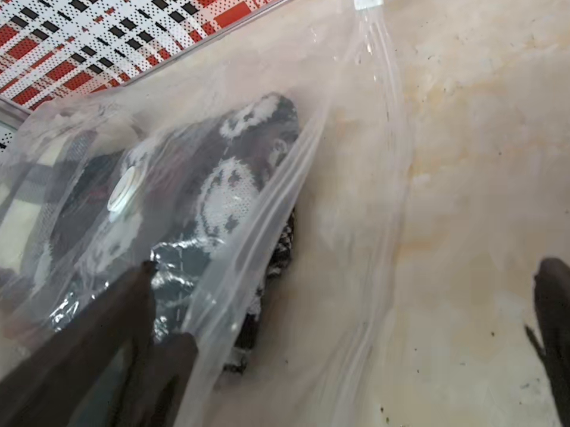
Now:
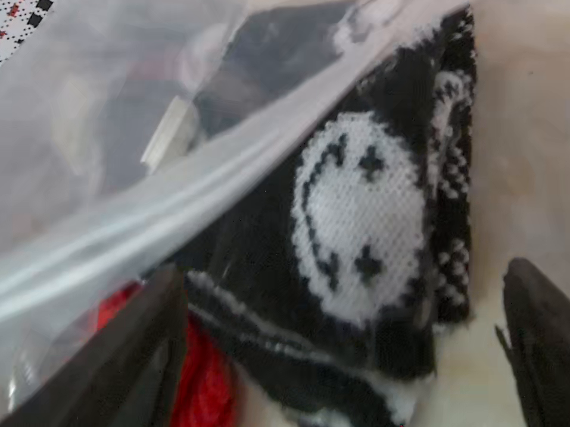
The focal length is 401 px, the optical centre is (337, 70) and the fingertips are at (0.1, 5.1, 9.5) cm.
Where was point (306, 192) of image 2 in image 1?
[202, 206]
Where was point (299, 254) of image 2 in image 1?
[199, 237]
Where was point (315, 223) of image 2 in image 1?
[206, 218]
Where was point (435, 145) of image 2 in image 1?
[268, 169]
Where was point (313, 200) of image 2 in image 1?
[206, 207]
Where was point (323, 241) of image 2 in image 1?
[210, 224]
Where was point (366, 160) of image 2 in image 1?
[231, 177]
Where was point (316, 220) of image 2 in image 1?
[207, 216]
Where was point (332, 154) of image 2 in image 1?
[216, 181]
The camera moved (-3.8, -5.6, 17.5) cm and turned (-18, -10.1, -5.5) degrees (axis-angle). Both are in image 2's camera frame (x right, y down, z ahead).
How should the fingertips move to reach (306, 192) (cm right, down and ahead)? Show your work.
In image 1: (202, 206)
Lens distortion: small
With the camera's turn undone = (202, 206) rotated by (18, 10.1, 5.5) degrees = (276, 63)
Parallax in y = 63 - 192 = -129 px
Pixels from centre = 63 - 70 = -7 px
Depth = (focal length · move down - pixels from centre · move ahead) / parallax = (401 · (-5.6) - (-7) · 17.5) / (-129) = (-2245.6 - (-122.5)) / (-129) = -2123.1 / (-129) = 16.5 cm
Right of the camera ≈ -1.3 cm
Down from the camera ≈ 4.7 cm
From the fingertips = (right, down, depth) - fingertips = (-1.3, 4.7, 16.5) - (0.1, 5.1, 9.5) = (-1.4, -0.4, 7.0) cm
Would closing now pinch that exact spot? no
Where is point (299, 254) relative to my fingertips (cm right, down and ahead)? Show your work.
In image 1: (199, 237)
Lens distortion: small
With the camera's turn undone = (199, 237) rotated by (18, 10.1, 5.5) degrees = (273, 89)
Parallax in y = 89 - 254 = -165 px
Pixels from centre = 89 - 70 = 19 px
Depth = (focal length · move down - pixels from centre · move ahead) / parallax = (401 · (-5.6) - 19 · 17.5) / (-165) = (-2245.6 - 332.5) / (-165) = -2578.1 / (-165) = 15.6 cm
Right of the camera ≈ -1.5 cm
Down from the camera ≈ 6.7 cm
From the fingertips = (right, down, depth) - fingertips = (-1.5, 6.7, 15.6) - (0.1, 5.1, 9.5) = (-1.6, 1.6, 6.1) cm
Would closing now pinch that exact spot? no
